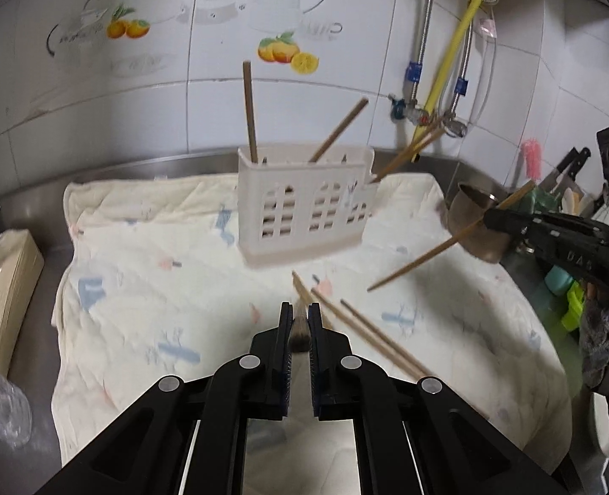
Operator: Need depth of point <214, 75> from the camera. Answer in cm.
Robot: 29.8 cm
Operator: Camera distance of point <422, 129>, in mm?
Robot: 482 mm
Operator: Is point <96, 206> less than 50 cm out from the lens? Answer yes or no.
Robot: yes
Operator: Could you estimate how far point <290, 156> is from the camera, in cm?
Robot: 32.5 cm
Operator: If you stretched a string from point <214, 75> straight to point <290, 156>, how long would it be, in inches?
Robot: 6.7 in
